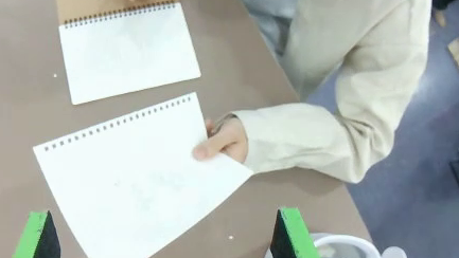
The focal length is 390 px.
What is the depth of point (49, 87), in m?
0.576
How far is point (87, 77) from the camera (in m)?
0.587
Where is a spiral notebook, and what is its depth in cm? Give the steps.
Location: (121, 48)
Edge pixels: (60, 34), (182, 7)
Size in the image = √((182 − 60)² + (34 − 7)²) = 125 px
Real size ≈ 21.0 cm
Distance = focal length × real size / size in the image = 390 × 21.0 / 125 = 65.5 cm
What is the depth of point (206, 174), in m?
0.427
